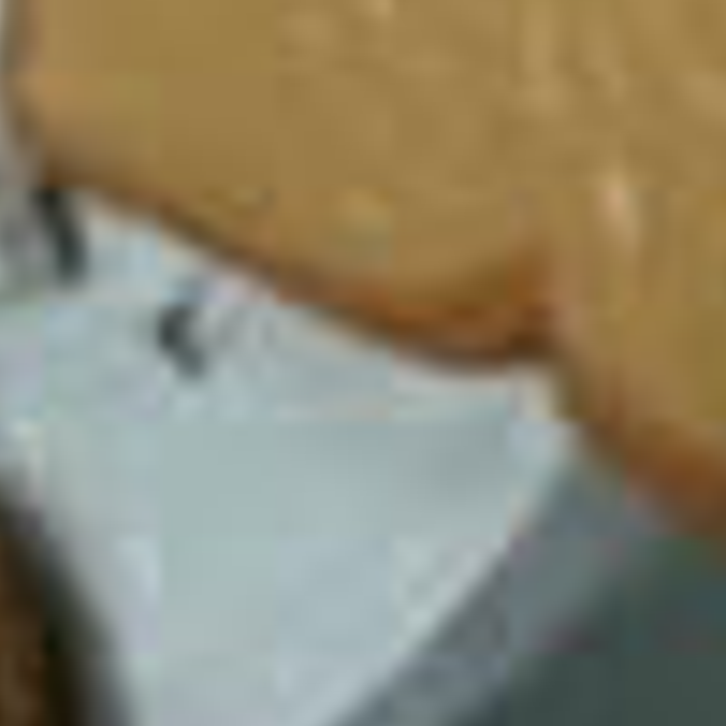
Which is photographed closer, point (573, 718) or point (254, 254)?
point (254, 254)

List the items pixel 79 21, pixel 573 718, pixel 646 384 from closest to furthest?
pixel 646 384 < pixel 79 21 < pixel 573 718

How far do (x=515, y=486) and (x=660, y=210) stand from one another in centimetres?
3.4

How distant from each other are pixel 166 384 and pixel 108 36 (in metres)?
0.035

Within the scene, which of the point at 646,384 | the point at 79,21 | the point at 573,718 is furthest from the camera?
the point at 573,718

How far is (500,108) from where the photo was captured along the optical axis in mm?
121

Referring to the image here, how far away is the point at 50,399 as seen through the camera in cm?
18.2

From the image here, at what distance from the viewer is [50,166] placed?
0.156 metres

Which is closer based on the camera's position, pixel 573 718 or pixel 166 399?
pixel 166 399

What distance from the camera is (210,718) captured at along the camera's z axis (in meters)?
0.177

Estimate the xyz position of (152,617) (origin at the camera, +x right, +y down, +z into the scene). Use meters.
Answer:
(-0.017, 0.021, 0.179)

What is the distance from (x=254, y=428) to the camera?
0.554 ft

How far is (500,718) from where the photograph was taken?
271mm

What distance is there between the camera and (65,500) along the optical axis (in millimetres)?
183

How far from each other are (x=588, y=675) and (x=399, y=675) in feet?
0.364

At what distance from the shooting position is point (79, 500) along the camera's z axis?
182 millimetres

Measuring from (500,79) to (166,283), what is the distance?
56mm

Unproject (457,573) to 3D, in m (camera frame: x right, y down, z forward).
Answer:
(0.006, 0.014, 0.148)

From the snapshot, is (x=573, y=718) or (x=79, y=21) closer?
(x=79, y=21)

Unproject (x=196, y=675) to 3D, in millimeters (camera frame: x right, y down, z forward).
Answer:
(-13, 25, 178)

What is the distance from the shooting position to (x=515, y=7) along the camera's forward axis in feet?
0.391
